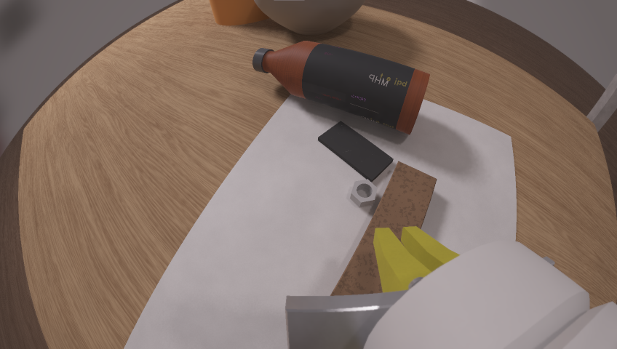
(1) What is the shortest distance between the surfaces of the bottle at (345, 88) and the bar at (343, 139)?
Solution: 1 cm
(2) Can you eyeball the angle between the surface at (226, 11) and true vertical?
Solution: 1 degree
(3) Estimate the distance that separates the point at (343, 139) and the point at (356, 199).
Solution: 6 cm
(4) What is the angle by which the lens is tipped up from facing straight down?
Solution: 33 degrees
